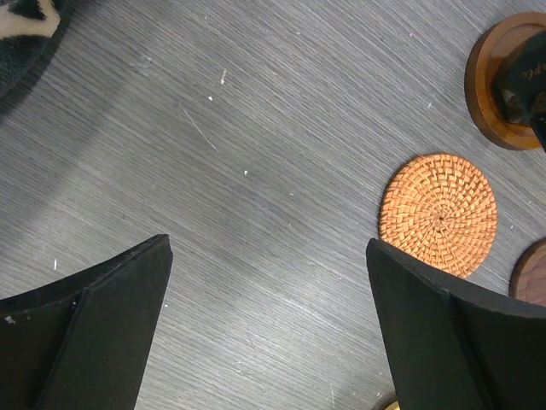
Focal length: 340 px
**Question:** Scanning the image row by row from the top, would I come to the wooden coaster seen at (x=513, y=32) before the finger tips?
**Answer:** Yes

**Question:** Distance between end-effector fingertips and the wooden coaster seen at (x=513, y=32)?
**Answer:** Approx. 272 mm

